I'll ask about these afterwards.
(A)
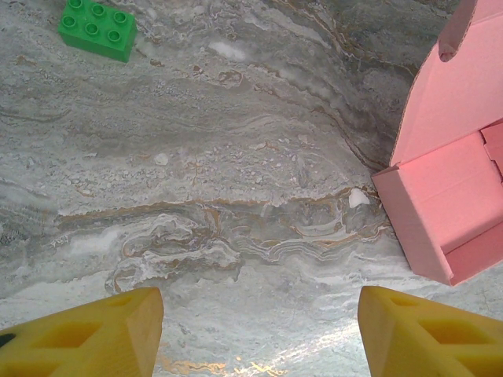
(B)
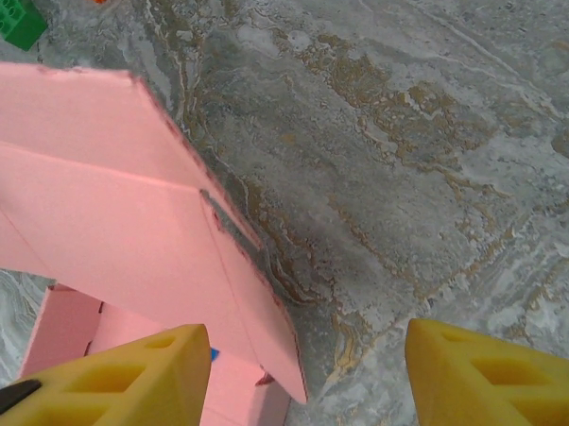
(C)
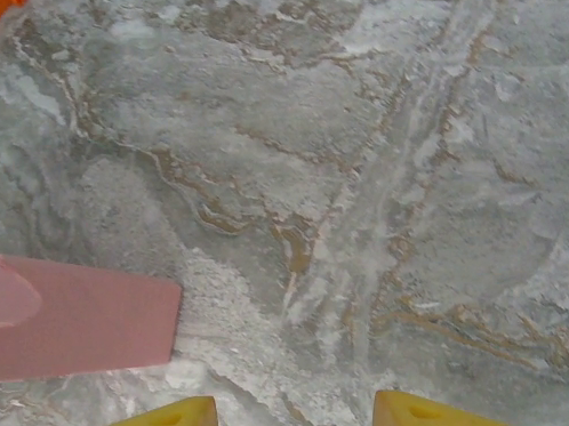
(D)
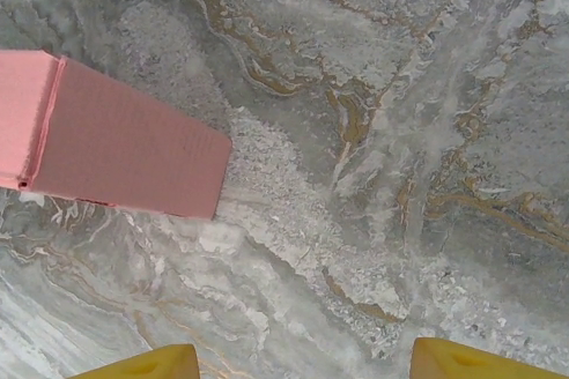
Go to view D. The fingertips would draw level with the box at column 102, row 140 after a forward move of 7.4 cm.
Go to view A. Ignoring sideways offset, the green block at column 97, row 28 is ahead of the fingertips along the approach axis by 18.9 cm.
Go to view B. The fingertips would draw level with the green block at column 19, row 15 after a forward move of 28.7 cm.
